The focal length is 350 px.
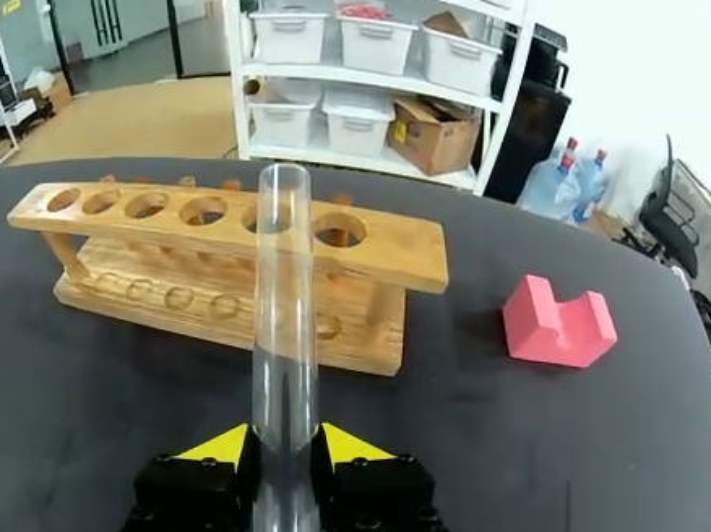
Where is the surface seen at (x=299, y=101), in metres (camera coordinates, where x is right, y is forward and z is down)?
(-0.219, 1.387, -0.736)

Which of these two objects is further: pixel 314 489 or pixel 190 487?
pixel 314 489

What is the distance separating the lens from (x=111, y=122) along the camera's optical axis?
199.6 cm

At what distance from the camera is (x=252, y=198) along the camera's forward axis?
0.144 meters

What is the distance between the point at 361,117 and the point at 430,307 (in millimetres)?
1292

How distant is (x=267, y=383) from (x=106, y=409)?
0.127 meters

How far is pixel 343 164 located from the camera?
1512mm

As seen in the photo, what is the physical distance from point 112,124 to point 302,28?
6.146 ft

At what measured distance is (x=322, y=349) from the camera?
0.181 metres

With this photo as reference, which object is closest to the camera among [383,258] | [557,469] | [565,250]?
[383,258]

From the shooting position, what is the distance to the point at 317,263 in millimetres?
125

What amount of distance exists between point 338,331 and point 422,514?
0.130m

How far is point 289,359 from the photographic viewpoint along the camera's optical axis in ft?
0.327

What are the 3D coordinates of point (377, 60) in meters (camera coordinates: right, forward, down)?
(0.116, 1.163, -0.797)

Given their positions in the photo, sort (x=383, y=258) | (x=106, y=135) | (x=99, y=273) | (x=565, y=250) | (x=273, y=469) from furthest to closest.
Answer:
(x=106, y=135), (x=565, y=250), (x=99, y=273), (x=383, y=258), (x=273, y=469)

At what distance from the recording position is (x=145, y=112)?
210.1 cm

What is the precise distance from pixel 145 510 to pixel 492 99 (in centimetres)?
155.1

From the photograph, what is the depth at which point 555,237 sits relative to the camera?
31.8cm

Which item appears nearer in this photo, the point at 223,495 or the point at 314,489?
the point at 223,495

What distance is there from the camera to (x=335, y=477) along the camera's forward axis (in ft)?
0.230

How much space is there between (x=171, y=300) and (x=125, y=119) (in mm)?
2710

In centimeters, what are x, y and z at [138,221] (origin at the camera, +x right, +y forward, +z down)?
(-9.3, 12.8, -2.2)

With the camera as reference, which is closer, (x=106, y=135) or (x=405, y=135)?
(x=405, y=135)
